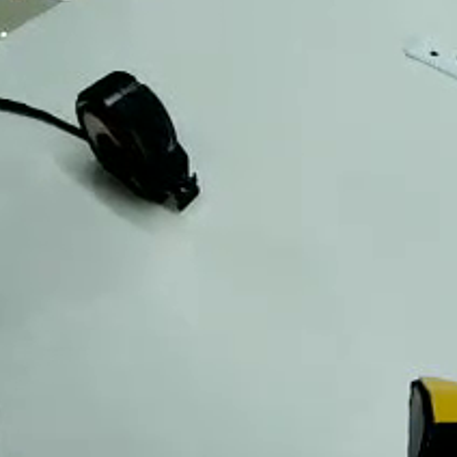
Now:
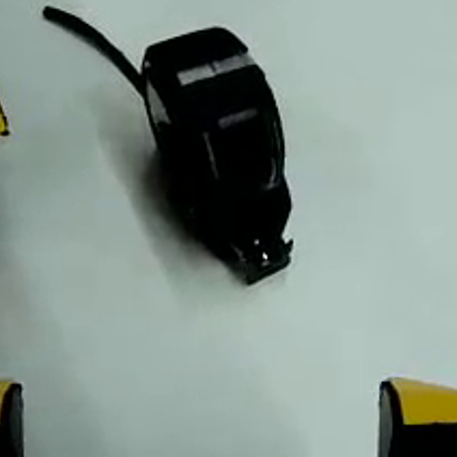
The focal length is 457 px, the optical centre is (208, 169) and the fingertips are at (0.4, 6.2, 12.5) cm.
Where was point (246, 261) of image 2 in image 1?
[174, 197]
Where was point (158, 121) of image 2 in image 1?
[97, 136]
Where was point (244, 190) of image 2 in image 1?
[159, 156]
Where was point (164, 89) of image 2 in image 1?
[99, 112]
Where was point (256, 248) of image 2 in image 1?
[177, 187]
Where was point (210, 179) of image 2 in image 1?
[140, 156]
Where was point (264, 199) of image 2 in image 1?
[170, 157]
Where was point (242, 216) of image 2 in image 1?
[163, 172]
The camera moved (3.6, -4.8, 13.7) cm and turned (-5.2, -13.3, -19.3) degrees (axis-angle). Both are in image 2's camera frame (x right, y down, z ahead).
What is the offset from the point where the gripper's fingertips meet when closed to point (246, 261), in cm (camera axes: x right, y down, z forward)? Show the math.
Same point in image 1: (174, 197)
Lens distortion: small
Without the rotation = (174, 197) rotated by (5.2, 13.3, 19.3) degrees = (278, 161)
Parallax in y = 161 - 261 = -100 px
Pixels from centre = 161 - 169 = -8 px
Depth = (focal length * move down - pixels from centre * move ahead) / parallax = (457 * (-4.8) - (-8) * 13.7) / (-100) = (-2193.6 - (-109.6)) / (-100) = -2084 / (-100) = 20.8 cm
Right of the camera = (x - centre x) * depth / focal length = (246 - 208) * 20.8 / 457 = 1.7 cm
Down from the camera = (y - centre y) * depth / focal length = (261 - 169) * 20.8 / 457 = 4.2 cm
From the fingertips = (right, down, depth) - fingertips = (1.7, 4.2, 20.8) - (0.4, 6.2, 12.5) = (1.3, -2.0, 8.3) cm
Between the fingers? no
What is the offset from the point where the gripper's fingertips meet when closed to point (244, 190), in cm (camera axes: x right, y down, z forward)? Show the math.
Same point in image 1: (159, 156)
Lens distortion: small
Without the rotation = (159, 156) rotated by (5.2, 13.3, 19.3) degrees = (278, 117)
Parallax in y = 117 - 190 = -73 px
Pixels from centre = 117 - 169 = -52 px
Depth = (focal length * move down - pixels from centre * move ahead) / parallax = (457 * (-4.8) - (-52) * 13.7) / (-73) = (-2193.6 - (-712.4)) / (-73) = -1481.2 / (-73) = 20.3 cm
Right of the camera = (x - centre x) * depth / focal length = (244 - 208) * 20.3 / 457 = 1.6 cm
Down from the camera = (y - centre y) * depth / focal length = (190 - 169) * 20.3 / 457 = 0.9 cm
From the fingertips = (right, down, depth) - fingertips = (1.6, 0.9, 20.3) - (0.4, 6.2, 12.5) = (1.2, -5.3, 7.8) cm
Between the fingers? no
